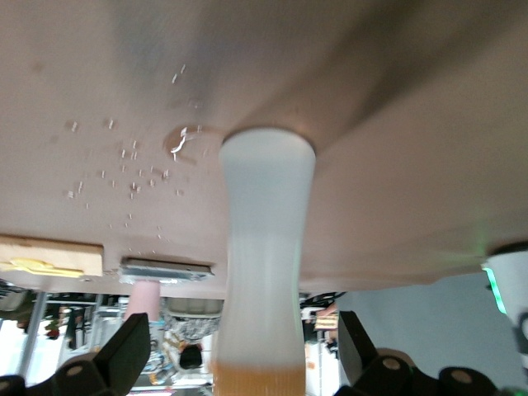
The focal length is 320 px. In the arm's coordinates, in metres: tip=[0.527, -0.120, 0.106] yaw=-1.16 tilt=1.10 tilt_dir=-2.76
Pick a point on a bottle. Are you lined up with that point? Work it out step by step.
Bottle: pixel (261, 271)
Spot straight below the gripper: (256, 123)
Gap right in the picture: about 0.007 m
Gap up in the picture: about -0.013 m
Picture right, in the arm's axes = (cos(yaw), sin(yaw)) = (cos(-1.16), sin(-1.16)) = (0.399, -0.917)
Picture up, in the arm's axes = (-sin(yaw), cos(yaw)) = (0.917, 0.399)
Move = gap right * picture right + gap up * picture up = 0.007 * (0.399, -0.917) + (-0.013) * (0.917, 0.399) = (-0.009, -0.012) m
New position = tip + move = (0.527, -0.120) + (-0.009, -0.012) = (0.518, -0.132) m
Distance to move = sqrt((-0.009)^2 + (-0.012)^2) = 0.015 m
Lined up (within 0.02 m)? 0.015 < 0.02, so yes
